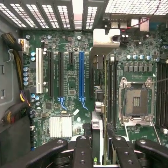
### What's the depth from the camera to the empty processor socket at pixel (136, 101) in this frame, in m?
Maybe 0.289 meters.

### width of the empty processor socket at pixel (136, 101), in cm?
Maybe 7.8 centimeters.

